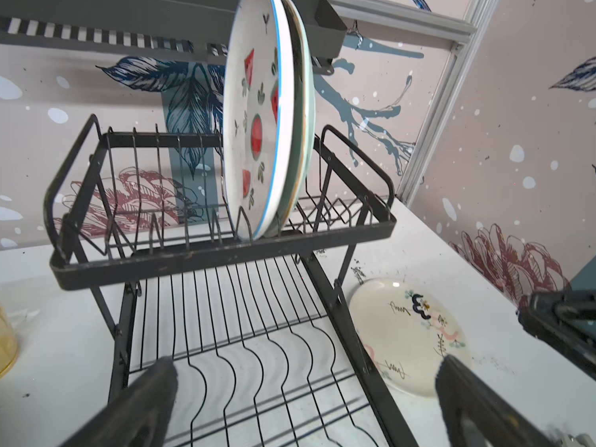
1. Give the along-axis distance from the fingertip plane to the two-tier black dish rack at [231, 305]. [cm] No need to be exact.
Depth-wise, along the approach, the two-tier black dish rack lies in front of the fingers by 25 centimetres.
2. In the approach direction, what's the distance between the fingertips and the cream plate at [302, 145]? [cm] No need to be exact.
The fingertips would draw even with the cream plate at [302, 145] after a forward move of 12 centimetres.
3. Based on the hand-eye camera, up or down to aim at the cream plate at [302, 145]?
From the wrist cam's viewpoint, getting the tool on the cream plate at [302, 145] means going up.
4. Tell me the sideways offset of the two-tier black dish rack relative to the end effector. [cm] No need to be exact.
Compared with the fingertips, the two-tier black dish rack sits off to the side by 11 centimetres left.
